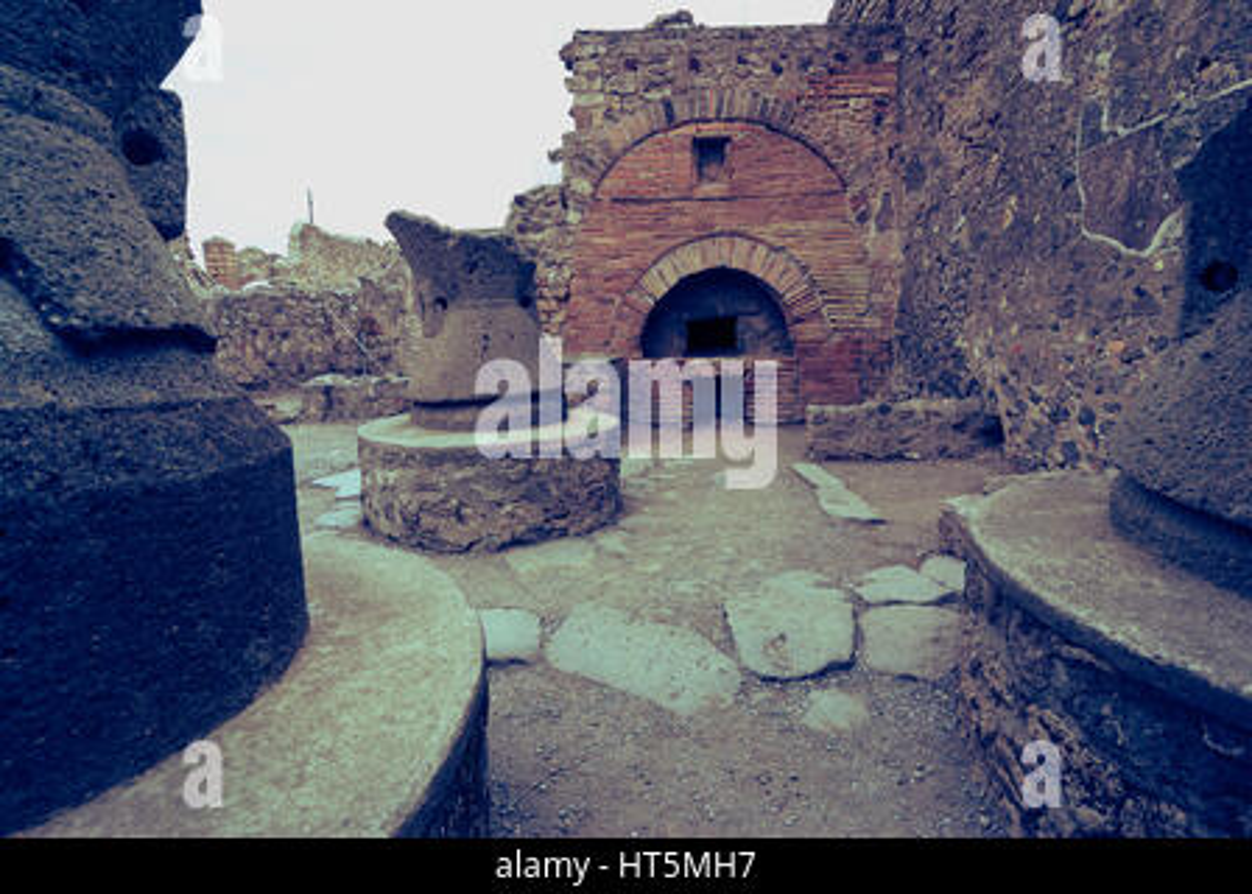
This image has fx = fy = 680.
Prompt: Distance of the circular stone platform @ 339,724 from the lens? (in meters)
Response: About 1.51 metres.

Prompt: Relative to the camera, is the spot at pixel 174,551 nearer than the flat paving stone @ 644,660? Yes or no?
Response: Yes.

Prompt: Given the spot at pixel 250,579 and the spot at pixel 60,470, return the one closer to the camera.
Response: The spot at pixel 60,470.

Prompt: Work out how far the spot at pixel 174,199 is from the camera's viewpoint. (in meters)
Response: About 1.69 metres.

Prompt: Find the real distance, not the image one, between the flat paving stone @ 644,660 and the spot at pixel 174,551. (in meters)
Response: About 1.55 metres.

